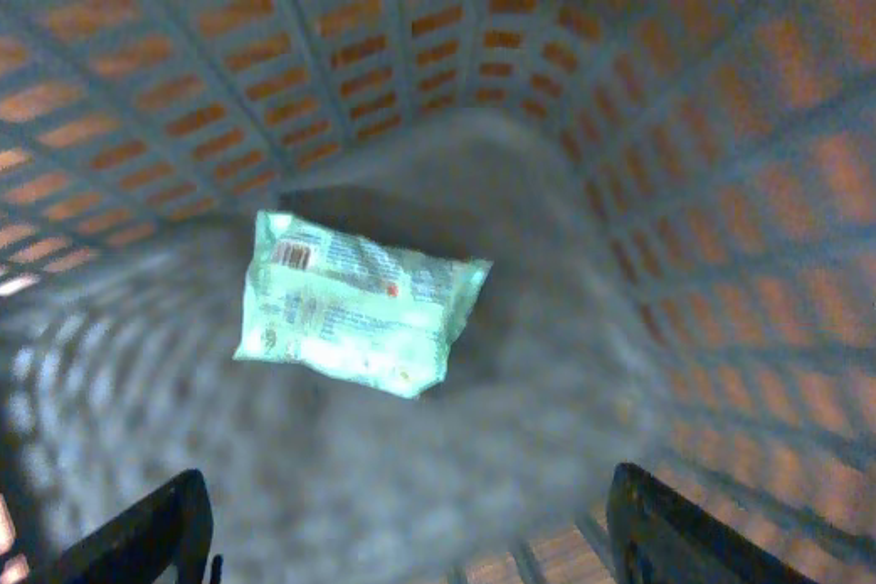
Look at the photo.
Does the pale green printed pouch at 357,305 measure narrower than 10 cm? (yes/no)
yes

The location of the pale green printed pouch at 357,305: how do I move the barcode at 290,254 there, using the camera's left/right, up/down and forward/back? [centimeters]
right 3.6 cm, down 2.6 cm, back 0.8 cm

